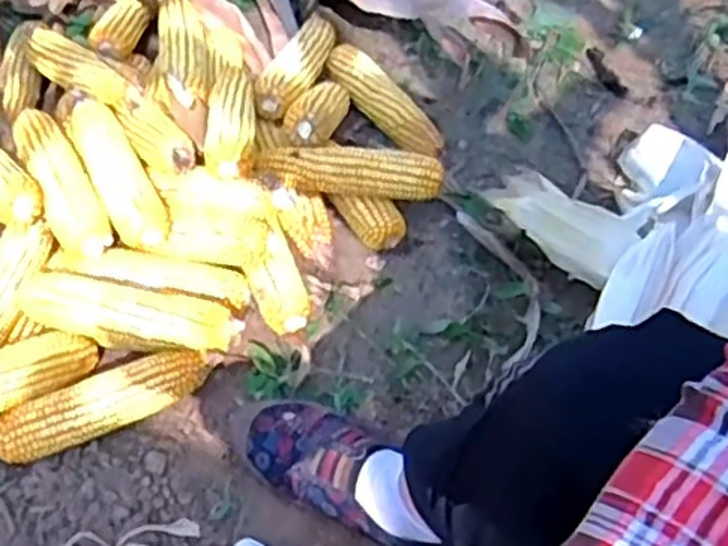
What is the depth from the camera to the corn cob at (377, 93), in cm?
108.0
